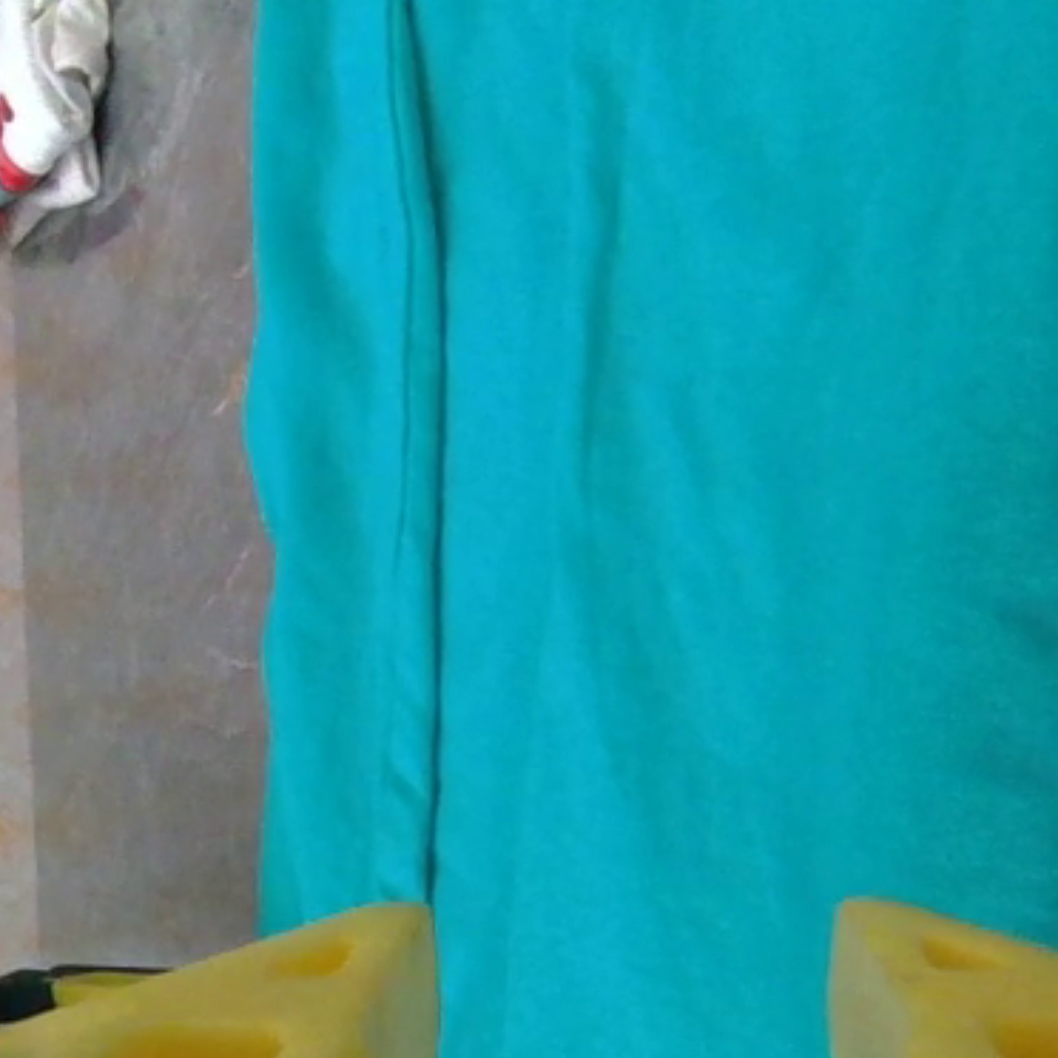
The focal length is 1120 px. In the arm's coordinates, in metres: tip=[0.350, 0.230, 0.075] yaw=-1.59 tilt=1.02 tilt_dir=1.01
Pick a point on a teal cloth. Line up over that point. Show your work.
Teal cloth: pixel (669, 416)
Spot straight below the gripper: (1003, 851)
Error right in the image ≈ -0.056 m
Error up in the image ≈ 0.053 m
Image right, in the arm's axes = (cos(yaw), sin(yaw)) = (cos(-1.59), sin(-1.59)) = (-0.019, -1.000)
Image up, in the arm's axes = (-sin(yaw), cos(yaw)) = (1.000, -0.019)
Move = error right · image right + error up · image up = -0.056 · (-0.019, -1.000) + 0.053 · (1.000, -0.019) = (0.054, 0.055) m
Goal = tip + move = (0.350, 0.230) + (0.054, 0.055) = (0.404, 0.285) m
Length of the move = √(0.054² + 0.055²) = 0.077 m
Lined up before moving (within 0.02 m)? 0.077 ≥ 0.02, so no
